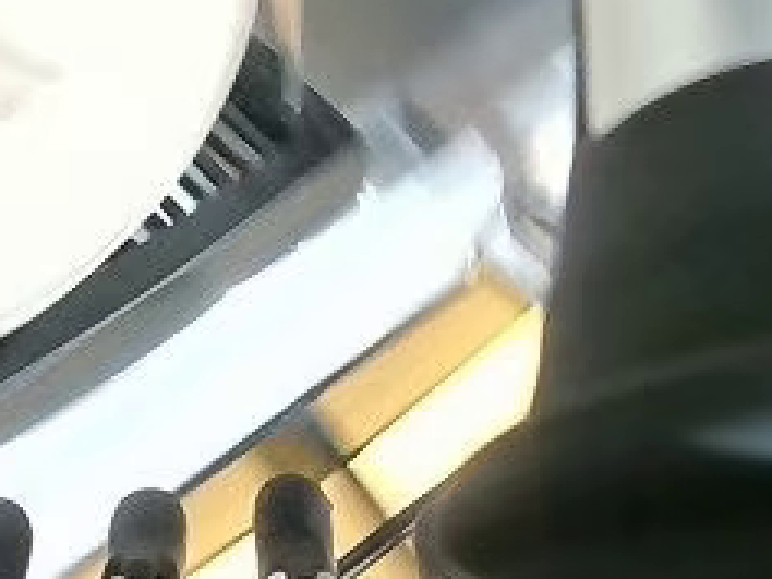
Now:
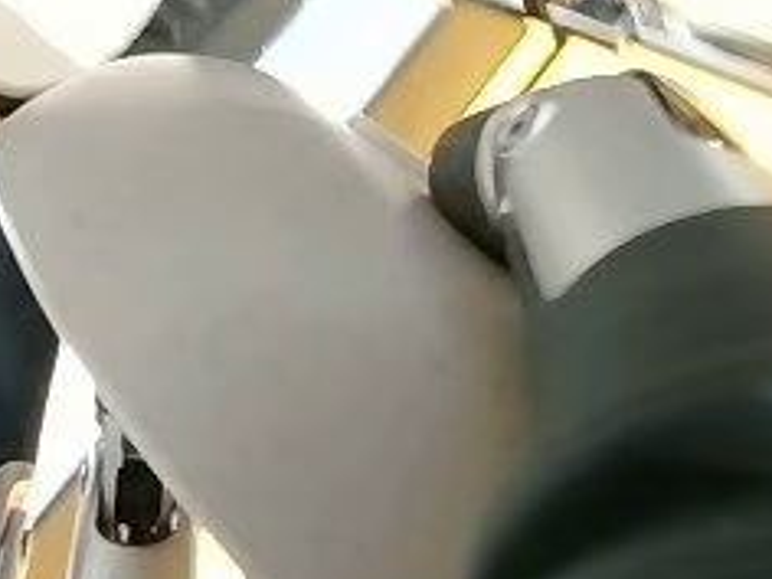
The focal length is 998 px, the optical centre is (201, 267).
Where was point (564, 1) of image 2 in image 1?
hidden
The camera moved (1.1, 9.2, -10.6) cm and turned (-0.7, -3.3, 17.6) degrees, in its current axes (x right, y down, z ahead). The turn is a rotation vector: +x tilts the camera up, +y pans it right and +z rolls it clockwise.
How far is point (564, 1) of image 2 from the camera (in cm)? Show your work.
Match in image 1: hidden, so can't triangulate
Depth by eye ≈ 42.5 cm
